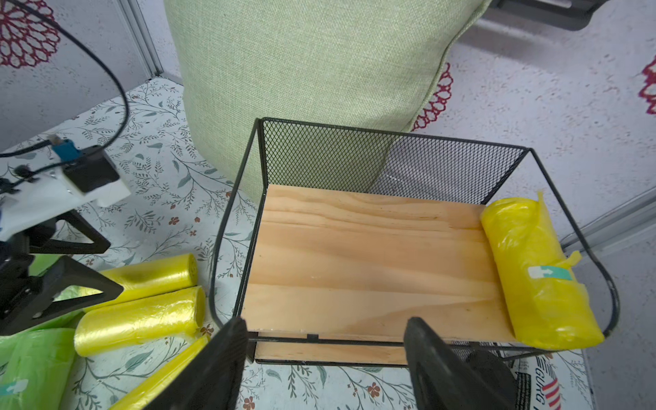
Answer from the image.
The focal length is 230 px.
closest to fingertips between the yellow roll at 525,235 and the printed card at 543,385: The yellow roll.
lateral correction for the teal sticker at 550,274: Right.
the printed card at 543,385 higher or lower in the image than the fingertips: Lower.
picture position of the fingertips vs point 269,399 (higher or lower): Higher.
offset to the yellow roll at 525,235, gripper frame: 0.194 metres to the right, 0.040 metres down, 0.125 metres forward.
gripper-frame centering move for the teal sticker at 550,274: 0.191 metres to the right, 0.052 metres down.
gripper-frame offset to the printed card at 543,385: 0.291 metres to the right, 0.256 metres down, 0.111 metres forward.
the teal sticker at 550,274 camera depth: 0.196 metres.
